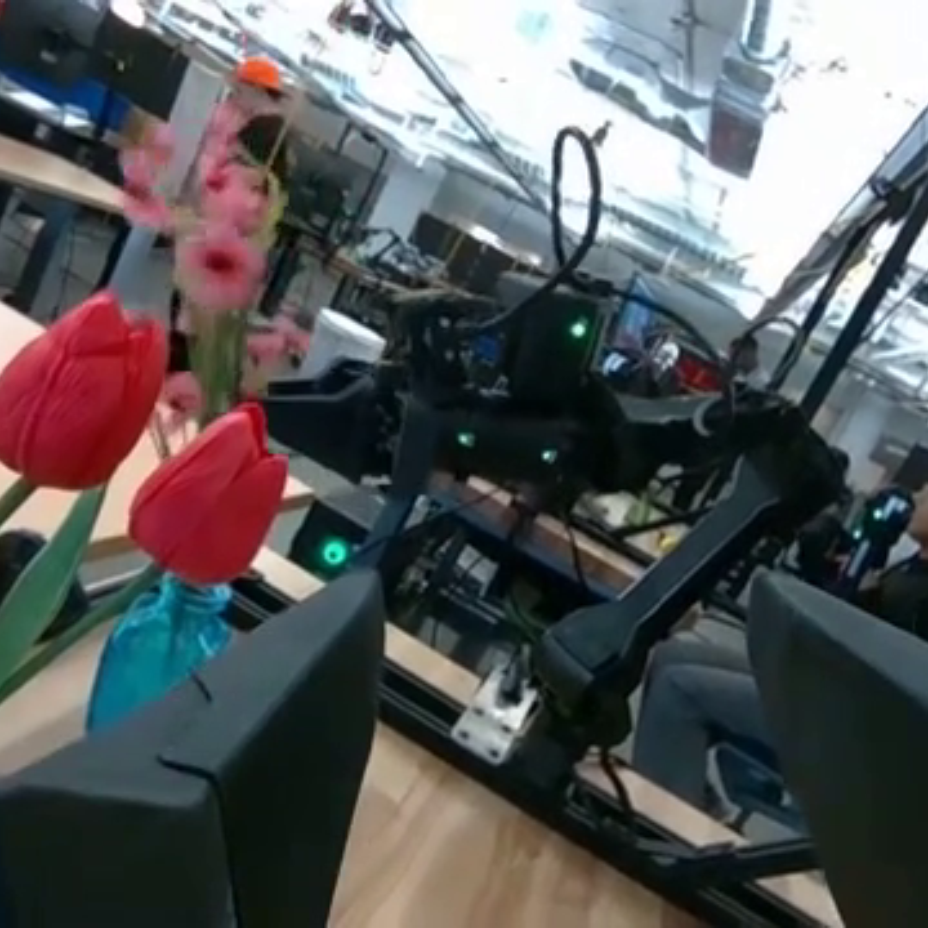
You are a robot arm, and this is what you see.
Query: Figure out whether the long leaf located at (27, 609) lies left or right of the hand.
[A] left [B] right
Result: A
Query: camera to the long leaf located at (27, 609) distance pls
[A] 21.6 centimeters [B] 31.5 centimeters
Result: A
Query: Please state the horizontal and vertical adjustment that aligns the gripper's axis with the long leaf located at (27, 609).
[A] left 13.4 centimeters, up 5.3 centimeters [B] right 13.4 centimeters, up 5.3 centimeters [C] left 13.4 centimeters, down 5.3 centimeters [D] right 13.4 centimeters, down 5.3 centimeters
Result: C
